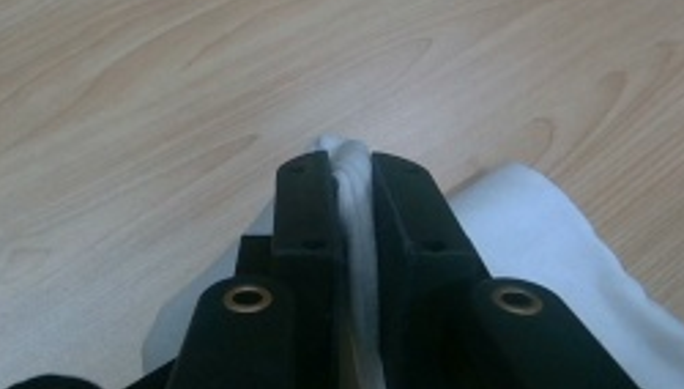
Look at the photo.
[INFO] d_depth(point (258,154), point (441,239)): 0.165 metres
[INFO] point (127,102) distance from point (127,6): 0.054 metres
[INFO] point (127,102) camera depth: 0.246 metres
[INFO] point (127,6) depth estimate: 0.267 metres
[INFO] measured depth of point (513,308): 0.070 metres
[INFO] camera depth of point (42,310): 0.207 metres
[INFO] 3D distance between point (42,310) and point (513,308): 0.189 metres
